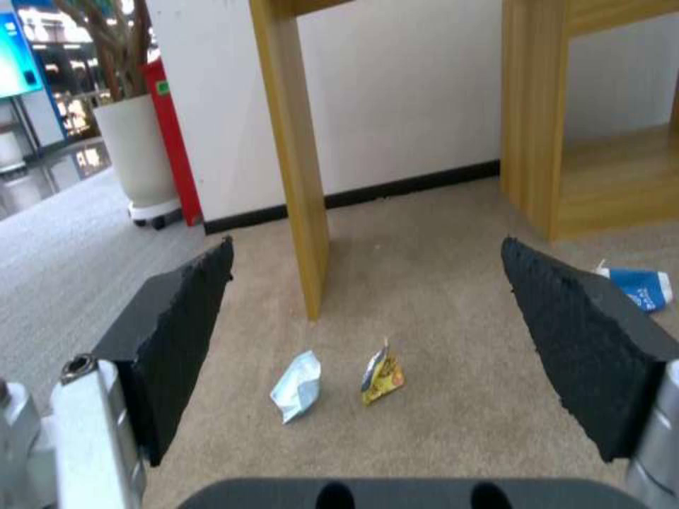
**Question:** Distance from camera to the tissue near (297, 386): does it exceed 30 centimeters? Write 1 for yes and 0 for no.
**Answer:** 1

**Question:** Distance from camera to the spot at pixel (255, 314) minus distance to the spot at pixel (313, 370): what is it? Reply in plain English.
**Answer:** The spot at pixel (255, 314) is 31.3 centimeters farther back.

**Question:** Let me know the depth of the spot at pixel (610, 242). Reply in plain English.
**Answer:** 85.4 centimeters, roughly.

